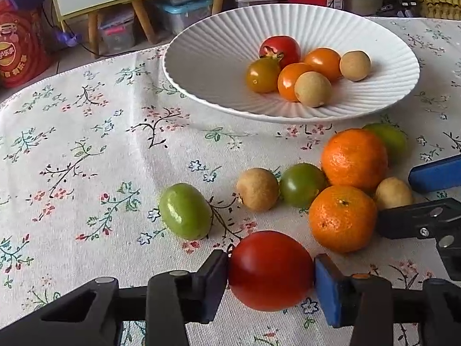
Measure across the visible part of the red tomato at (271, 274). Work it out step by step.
True span ≈ 3.5 cm
Edge pixels: (271, 230), (271, 310)
Span in pixels = 310 - 230 = 80 px
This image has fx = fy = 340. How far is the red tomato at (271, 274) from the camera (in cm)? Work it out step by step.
Distance from the camera = focal length × true span / span in pixels = 340 × 3.5 / 80 = 14.9 cm
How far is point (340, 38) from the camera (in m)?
0.31
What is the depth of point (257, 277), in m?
0.14
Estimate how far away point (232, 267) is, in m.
0.14
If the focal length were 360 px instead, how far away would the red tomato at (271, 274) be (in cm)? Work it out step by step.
Distance from the camera = focal length × true span / span in pixels = 360 × 3.5 / 80 = 15.8 cm
